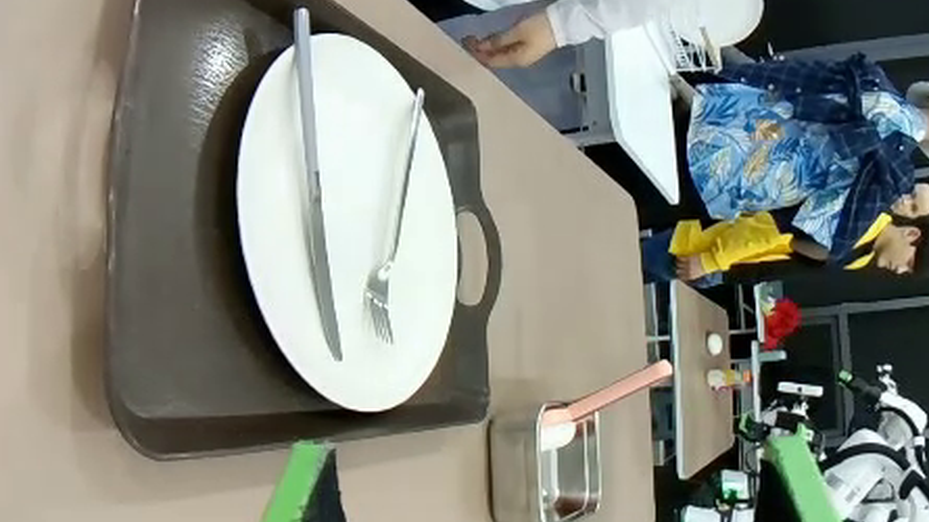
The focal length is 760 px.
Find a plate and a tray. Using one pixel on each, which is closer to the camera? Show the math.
Plate: pixel (364, 99), depth ≈ 52.5 cm
Tray: pixel (201, 383), depth ≈ 37.4 cm
Comparison: 37.4 < 52.5
Closer to the camera: tray
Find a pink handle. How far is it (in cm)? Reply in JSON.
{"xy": [550, 418], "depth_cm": 69.7}
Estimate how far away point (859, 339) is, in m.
4.479
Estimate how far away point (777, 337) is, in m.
4.559
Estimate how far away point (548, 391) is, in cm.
84.4
